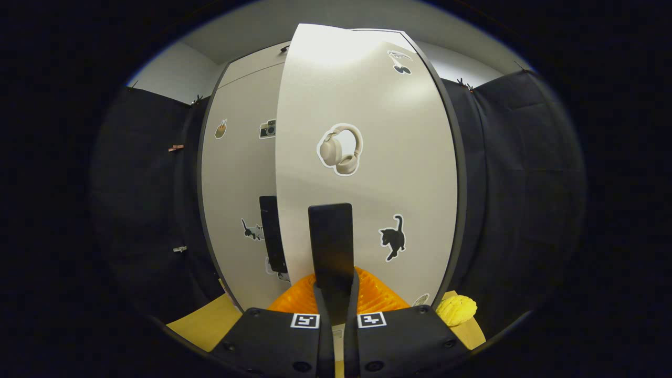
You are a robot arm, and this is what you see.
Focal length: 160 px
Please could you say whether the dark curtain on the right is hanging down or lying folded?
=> Hanging down
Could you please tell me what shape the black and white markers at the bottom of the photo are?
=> The markers are square.
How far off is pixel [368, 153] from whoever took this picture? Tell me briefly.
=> 127 millimetres from the camera.
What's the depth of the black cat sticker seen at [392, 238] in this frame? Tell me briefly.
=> About 143 millimetres from the camera.
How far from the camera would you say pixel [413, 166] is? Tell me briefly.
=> 136 millimetres from the camera.
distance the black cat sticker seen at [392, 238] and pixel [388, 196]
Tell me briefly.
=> About 46 millimetres apart.
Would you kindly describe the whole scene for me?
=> A gripper is held in front of a pale, glossy surface decorated with several stickers, including headphones and a black cat. Dark curtains hang on both sides, and something bright orange sits behind the gripper. There is also a yellow object near the lower right.
